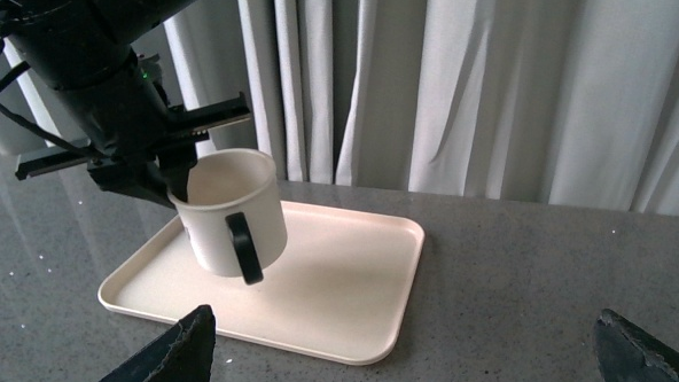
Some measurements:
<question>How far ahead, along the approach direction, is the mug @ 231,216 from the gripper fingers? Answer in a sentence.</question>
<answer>In the pointing direction, the distance still to close between the jaws and the mug @ 231,216 is 0.234 m.</answer>
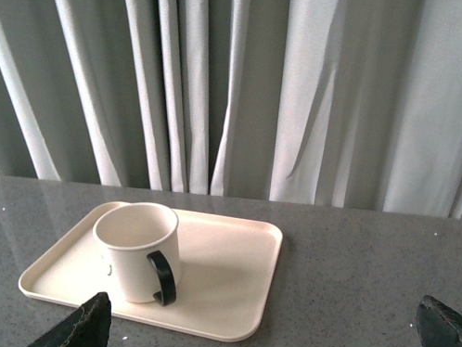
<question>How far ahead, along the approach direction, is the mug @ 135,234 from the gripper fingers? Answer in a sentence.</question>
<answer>In the pointing direction, the distance still to close between the jaws and the mug @ 135,234 is 0.319 m.</answer>
